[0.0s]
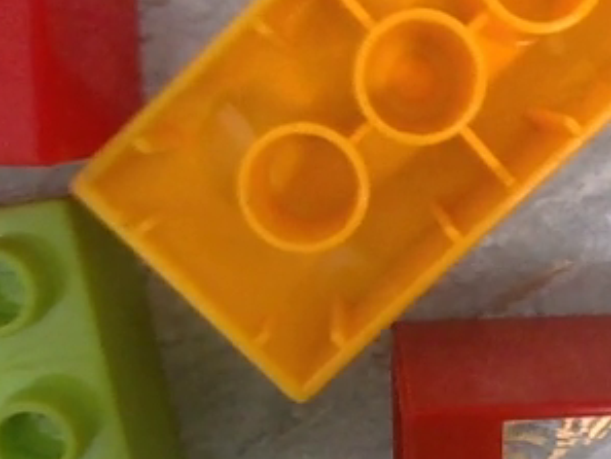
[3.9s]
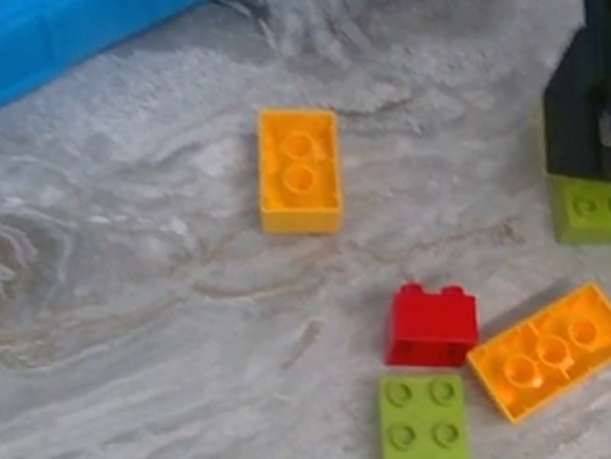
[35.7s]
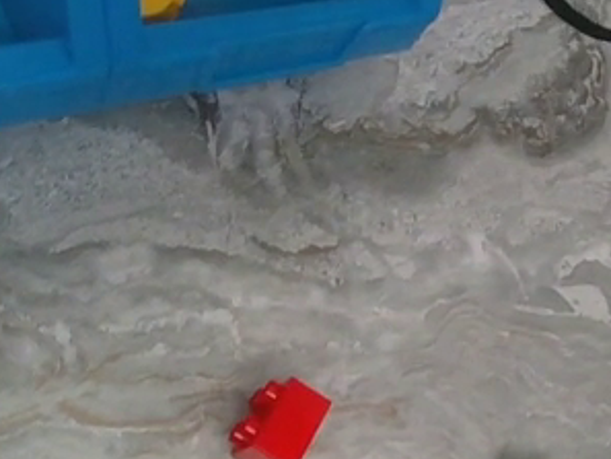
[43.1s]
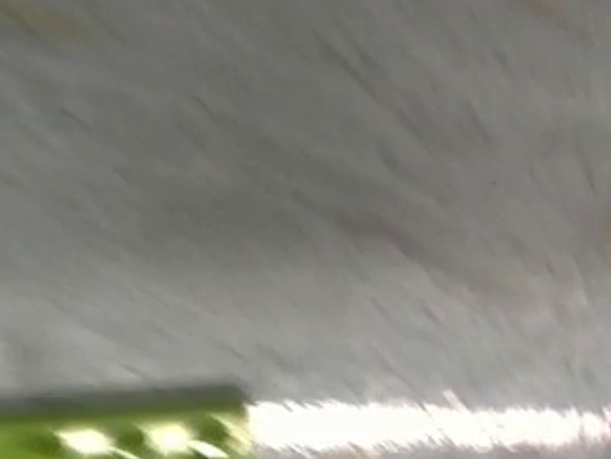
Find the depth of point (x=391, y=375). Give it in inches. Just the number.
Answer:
6.8
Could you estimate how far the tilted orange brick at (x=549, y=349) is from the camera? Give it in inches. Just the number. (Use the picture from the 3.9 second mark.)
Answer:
12.1
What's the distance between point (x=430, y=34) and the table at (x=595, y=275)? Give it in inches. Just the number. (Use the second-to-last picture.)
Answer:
6.3
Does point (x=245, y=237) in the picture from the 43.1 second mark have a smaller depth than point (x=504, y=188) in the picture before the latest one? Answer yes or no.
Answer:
Yes.
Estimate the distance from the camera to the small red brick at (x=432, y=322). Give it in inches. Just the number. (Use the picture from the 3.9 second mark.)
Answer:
11.6
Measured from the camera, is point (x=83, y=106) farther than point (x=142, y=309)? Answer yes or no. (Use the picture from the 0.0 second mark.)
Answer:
No.
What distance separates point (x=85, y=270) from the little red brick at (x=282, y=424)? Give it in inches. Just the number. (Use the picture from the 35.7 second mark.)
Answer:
3.9
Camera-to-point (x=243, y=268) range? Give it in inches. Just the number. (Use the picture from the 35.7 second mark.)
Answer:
14.0
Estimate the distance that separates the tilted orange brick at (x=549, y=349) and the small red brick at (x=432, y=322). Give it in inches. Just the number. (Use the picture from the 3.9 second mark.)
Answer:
2.1
